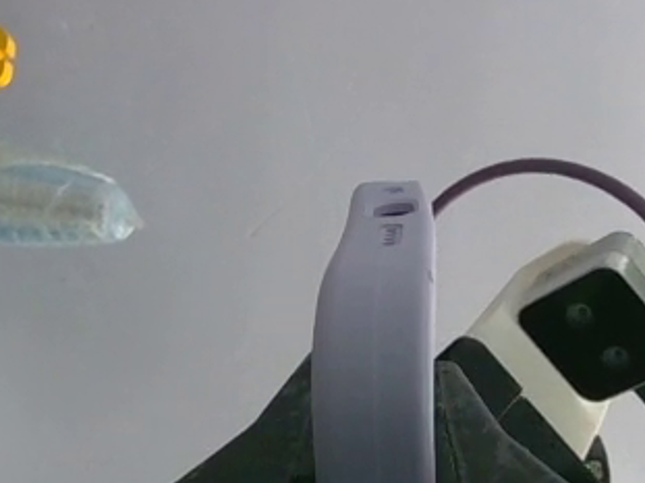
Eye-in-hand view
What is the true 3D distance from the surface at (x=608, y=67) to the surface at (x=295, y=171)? 310 mm
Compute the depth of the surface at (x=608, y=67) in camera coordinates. 823 mm
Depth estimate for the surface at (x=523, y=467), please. 89 mm
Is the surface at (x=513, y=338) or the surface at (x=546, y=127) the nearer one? The surface at (x=513, y=338)
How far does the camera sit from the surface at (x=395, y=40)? 811 mm
